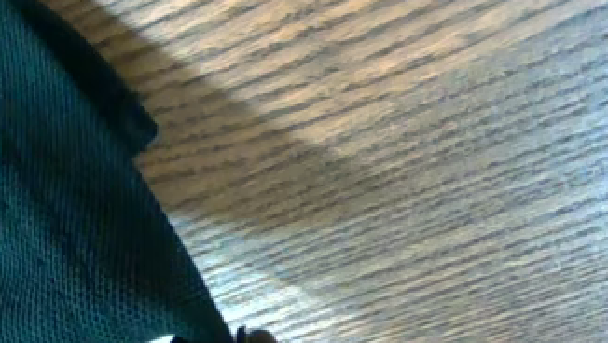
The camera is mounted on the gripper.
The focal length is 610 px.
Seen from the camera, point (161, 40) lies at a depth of 0.106 m.
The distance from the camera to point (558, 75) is 0.107 m.
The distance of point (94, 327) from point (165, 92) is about 0.049 m.
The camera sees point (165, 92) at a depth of 0.109 m.
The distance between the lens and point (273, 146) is 0.111 m.
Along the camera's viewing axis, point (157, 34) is 0.106 m out.
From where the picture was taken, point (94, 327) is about 0.118 m away.
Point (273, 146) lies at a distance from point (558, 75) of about 0.050 m.
